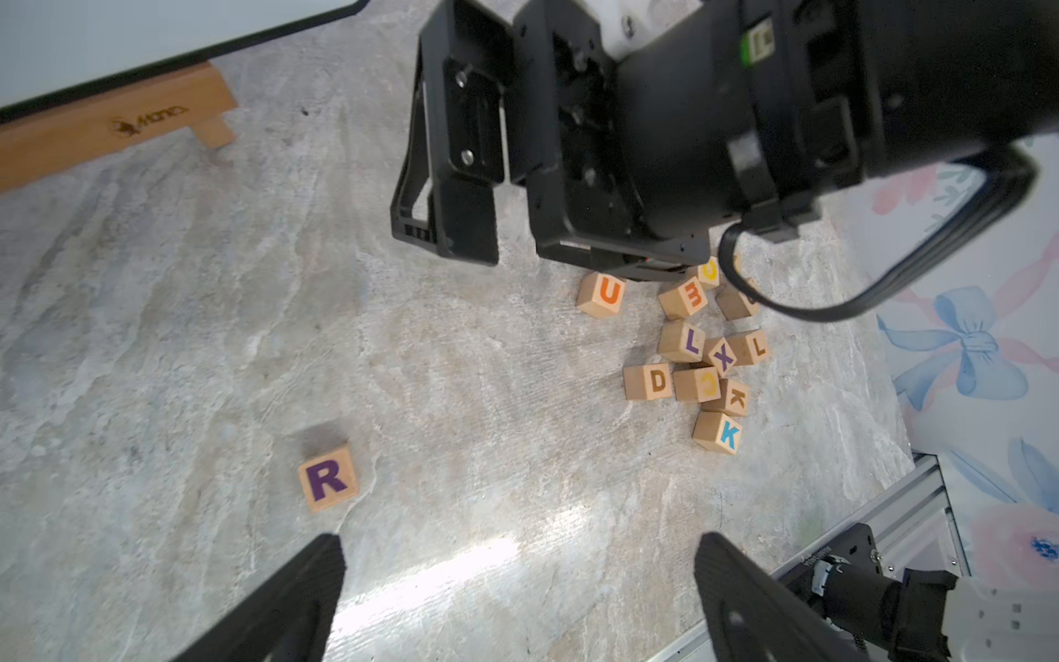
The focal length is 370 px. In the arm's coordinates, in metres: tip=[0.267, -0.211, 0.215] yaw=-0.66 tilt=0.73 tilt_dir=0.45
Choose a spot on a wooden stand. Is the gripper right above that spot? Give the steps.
Wooden stand: pixel (86, 118)
Going straight down, the gripper lands at: (421, 454)
Offset right in the picture ≈ -0.179 m
Offset up in the picture ≈ 0.167 m
Picture right, in the arm's axes = (cos(yaw), sin(yaw)) = (cos(-0.66), sin(-0.66)) = (0.790, -0.613)
Picture up, in the arm's axes = (-sin(yaw), cos(yaw)) = (0.613, 0.790)
Move = offset right × picture right + offset up × picture up = -0.179 × (0.790, -0.613) + 0.167 × (0.613, 0.790) = (-0.039, 0.242) m
New position = tip + move = (0.267, -0.211) + (-0.039, 0.242) = (0.228, 0.031) m
Length of the move = √((-0.039)² + 0.242²) = 0.245 m
Lined up (within 0.02 m)? 0.245 ≥ 0.02, so no
